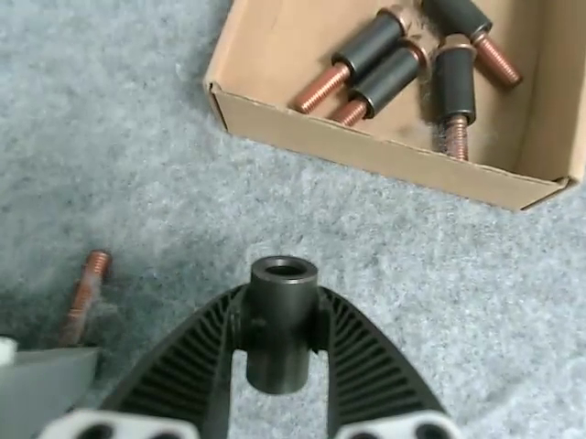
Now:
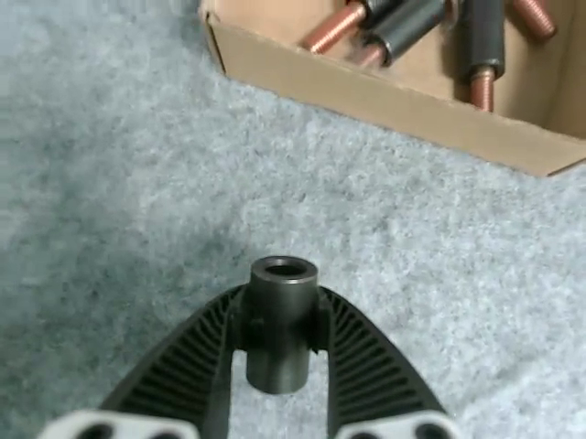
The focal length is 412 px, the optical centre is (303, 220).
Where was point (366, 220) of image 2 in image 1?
[358, 258]
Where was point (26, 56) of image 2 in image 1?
[48, 121]
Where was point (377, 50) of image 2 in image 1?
[361, 105]
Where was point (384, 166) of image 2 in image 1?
[373, 207]
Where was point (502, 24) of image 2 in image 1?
[471, 77]
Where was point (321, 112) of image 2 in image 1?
[314, 161]
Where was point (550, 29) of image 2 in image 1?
[515, 78]
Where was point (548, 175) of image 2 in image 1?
[521, 209]
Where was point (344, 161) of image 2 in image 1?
[337, 204]
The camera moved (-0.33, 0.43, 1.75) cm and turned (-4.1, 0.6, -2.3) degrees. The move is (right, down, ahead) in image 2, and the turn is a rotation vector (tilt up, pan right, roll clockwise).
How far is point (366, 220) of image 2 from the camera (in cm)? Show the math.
Same point in image 1: (358, 258)
Lens distortion: small
Without the rotation = (358, 258) rotated by (4.1, -0.6, 2.3) degrees = (352, 230)
Parallax in x = 352 - 366 = -14 px
Pixels from centre = 352 - 303 = 49 px
Depth = (focal length * move right - pixels from centre * move ahead) / parallax = (412 * (-0.33) - 49 * 1.75) / (-14) = (-135.96 - 85.75) / (-14) = -221.71 / (-14) = 15.8 cm
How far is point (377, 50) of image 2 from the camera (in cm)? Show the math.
Same point in image 1: (361, 105)
Lens distortion: small
Without the rotation = (361, 105) rotated by (4.1, -0.6, 2.3) degrees = (363, 75)
Parallax in y = 75 - 50 = 25 px
Pixels from centre = 75 - 220 = -145 px
Depth = (focal length * move down - pixels from centre * move ahead) / parallax = (412 * 0.43 - (-145) * 1.75) / 25 = (177.16 - (-253.75)) / 25 = 430.91 / 25 = 17.2 cm
